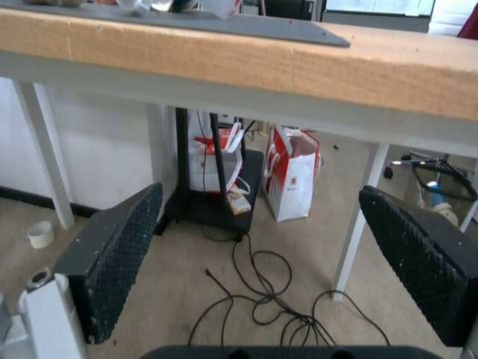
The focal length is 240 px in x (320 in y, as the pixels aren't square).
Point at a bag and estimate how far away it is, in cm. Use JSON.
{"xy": [293, 157], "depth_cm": 116.4}
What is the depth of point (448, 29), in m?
1.55
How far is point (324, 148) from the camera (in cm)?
207.1
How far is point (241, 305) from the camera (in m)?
0.92
